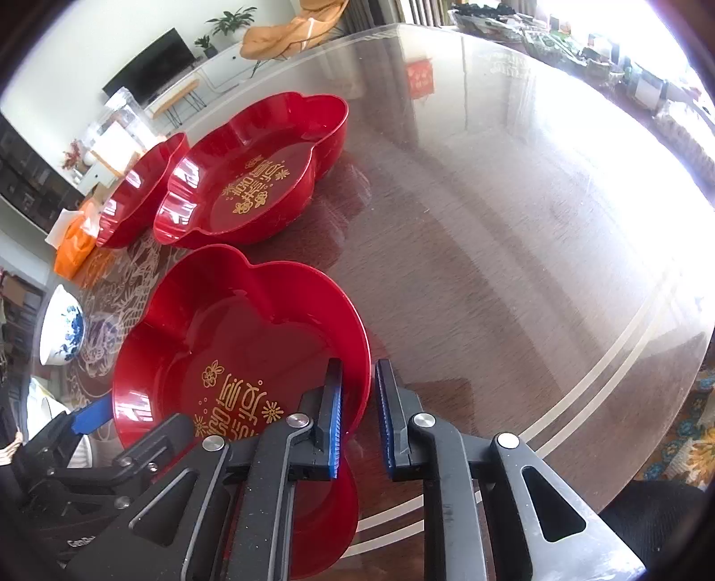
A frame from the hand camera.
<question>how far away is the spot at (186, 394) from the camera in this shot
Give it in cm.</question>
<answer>Roughly 15.0 cm</answer>
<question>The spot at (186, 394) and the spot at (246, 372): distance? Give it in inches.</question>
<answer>Roughly 2.1 in</answer>
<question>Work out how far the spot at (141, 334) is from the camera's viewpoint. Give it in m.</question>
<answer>Roughly 0.143 m</answer>
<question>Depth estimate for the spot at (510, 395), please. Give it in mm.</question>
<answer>Roughly 111 mm</answer>
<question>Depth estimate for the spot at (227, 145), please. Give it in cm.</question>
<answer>Roughly 23.1 cm</answer>
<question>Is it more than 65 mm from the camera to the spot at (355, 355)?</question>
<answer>Yep</answer>
